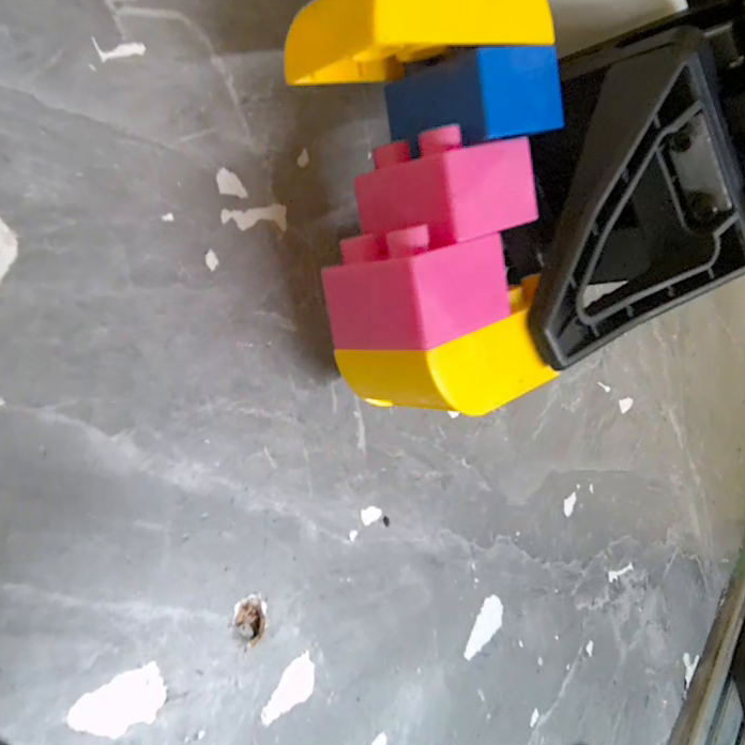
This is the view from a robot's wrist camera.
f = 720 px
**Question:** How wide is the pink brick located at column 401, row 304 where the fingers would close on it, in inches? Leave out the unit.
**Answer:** 0.8

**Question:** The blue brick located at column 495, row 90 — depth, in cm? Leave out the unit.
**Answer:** 15.7

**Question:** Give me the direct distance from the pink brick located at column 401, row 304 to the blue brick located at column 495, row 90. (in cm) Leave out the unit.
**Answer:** 4.8

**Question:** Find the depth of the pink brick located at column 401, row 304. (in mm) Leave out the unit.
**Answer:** 160

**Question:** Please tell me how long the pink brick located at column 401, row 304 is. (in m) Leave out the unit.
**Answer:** 0.042

